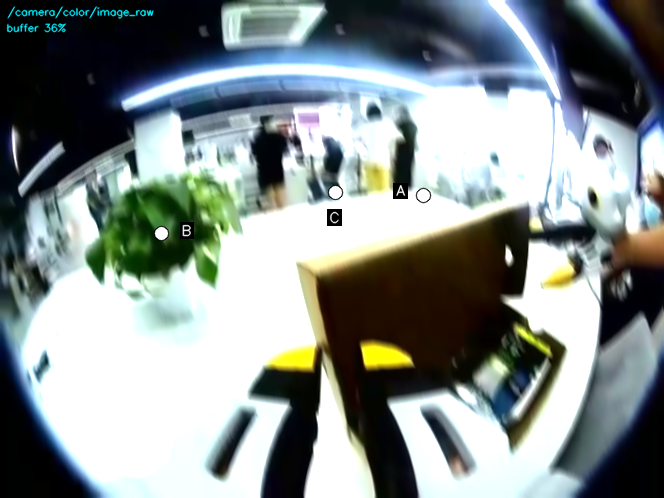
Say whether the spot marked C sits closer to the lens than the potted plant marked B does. no
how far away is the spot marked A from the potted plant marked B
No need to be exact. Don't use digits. one hundred twenty-four centimetres
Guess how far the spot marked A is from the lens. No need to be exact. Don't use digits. one hundred nineteen centimetres
